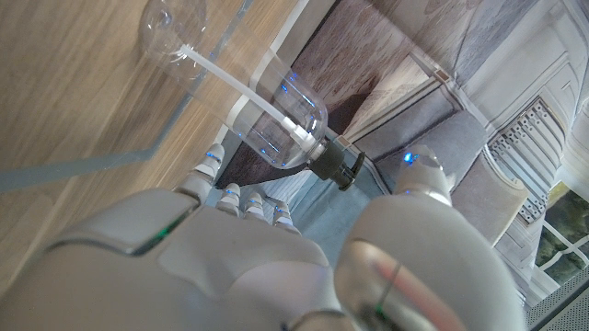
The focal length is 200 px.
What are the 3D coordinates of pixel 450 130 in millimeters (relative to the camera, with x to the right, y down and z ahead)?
(278, -65, 354)

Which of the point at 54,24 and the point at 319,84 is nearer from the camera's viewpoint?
the point at 54,24

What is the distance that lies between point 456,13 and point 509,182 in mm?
294

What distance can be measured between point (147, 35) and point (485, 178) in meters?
0.532

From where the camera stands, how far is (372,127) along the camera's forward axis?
0.373 meters

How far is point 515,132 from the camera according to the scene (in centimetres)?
35.3

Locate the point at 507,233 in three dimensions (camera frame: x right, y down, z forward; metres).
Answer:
(0.435, 0.118, 0.408)

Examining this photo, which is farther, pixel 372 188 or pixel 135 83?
pixel 372 188

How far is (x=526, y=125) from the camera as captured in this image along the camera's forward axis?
1.145 ft

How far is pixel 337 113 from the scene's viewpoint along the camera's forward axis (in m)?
0.386

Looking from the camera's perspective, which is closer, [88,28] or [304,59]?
[88,28]

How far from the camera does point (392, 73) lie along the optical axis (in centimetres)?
34.4

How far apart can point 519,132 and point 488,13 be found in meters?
0.192

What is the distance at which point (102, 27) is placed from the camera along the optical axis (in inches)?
4.82

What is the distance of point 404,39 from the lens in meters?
0.335

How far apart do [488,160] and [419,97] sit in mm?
174

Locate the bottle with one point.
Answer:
[276,101]

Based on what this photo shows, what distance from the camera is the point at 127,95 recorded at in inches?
6.73
